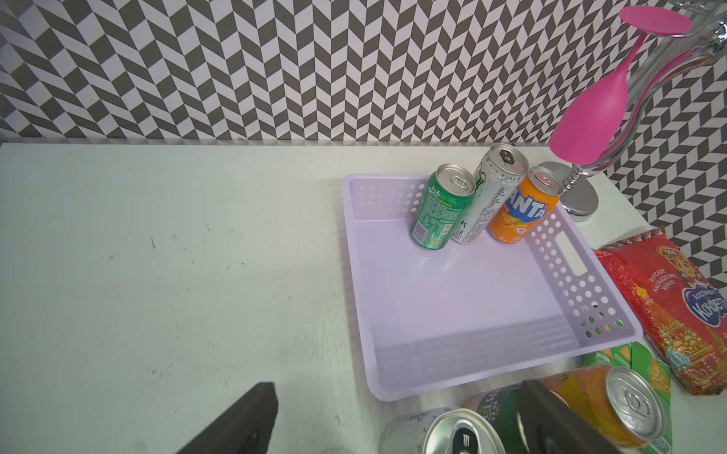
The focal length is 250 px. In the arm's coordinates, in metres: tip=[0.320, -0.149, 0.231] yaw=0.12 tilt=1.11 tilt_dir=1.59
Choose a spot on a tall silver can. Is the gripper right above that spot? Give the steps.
Tall silver can: pixel (457, 432)
Spot straight below the gripper: (343, 423)
Offset right in the image ~ 0.061 m
Offset up in the image ~ -0.010 m
Image right, in the arm's axes = (cos(yaw), sin(yaw)) = (cos(0.12), sin(0.12)) = (0.993, 0.120)
Image up, in the arm's axes = (-sin(yaw), cos(yaw)) = (-0.120, 0.993)
Move = offset right * image right + offset up * image up = 0.061 * (0.993, 0.120) + (-0.010) * (-0.120, 0.993) = (0.062, -0.003) m
New position = tip + move = (0.320, -0.149) + (0.062, -0.003) = (0.382, -0.152) m
Length of the move = sqrt(0.062**2 + (-0.003)**2) = 0.062 m
Lined up (within 0.02 m)? 0.062 >= 0.02, so no
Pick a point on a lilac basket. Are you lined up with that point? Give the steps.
Lilac basket: pixel (464, 307)
Spot straight below the gripper: (343, 423)
Offset right in the image ~ 0.161 m
Offset up in the image ~ 0.133 m
Image right, in the arm's axes = (cos(yaw), sin(yaw)) = (cos(0.12), sin(0.12)) = (0.993, 0.120)
Image up, in the arm's axes = (-sin(yaw), cos(yaw)) = (-0.120, 0.993)
Move = offset right * image right + offset up * image up = 0.161 * (0.993, 0.120) + 0.133 * (-0.120, 0.993) = (0.144, 0.151) m
New position = tip + move = (0.320, -0.149) + (0.144, 0.151) = (0.464, 0.002) m
Length of the move = sqrt(0.144**2 + 0.151**2) = 0.209 m
Lined up (within 0.02 m)? 0.209 >= 0.02, so no
